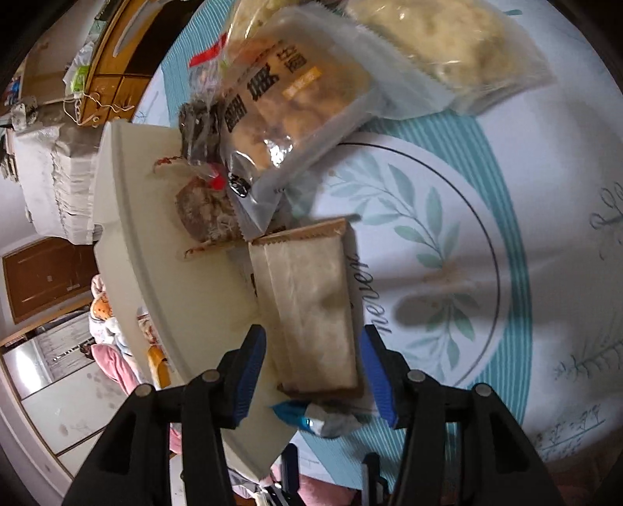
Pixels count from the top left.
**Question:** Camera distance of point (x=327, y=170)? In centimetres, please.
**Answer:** 13.4 centimetres

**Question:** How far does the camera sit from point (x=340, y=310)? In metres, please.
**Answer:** 0.143 metres

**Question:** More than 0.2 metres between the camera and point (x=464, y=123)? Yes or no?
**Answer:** no

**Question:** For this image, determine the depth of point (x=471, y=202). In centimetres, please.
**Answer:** 9.8 centimetres

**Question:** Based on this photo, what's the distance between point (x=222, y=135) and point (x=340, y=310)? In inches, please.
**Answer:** 4.9 inches

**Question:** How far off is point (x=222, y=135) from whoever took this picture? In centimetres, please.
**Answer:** 11.2 centimetres

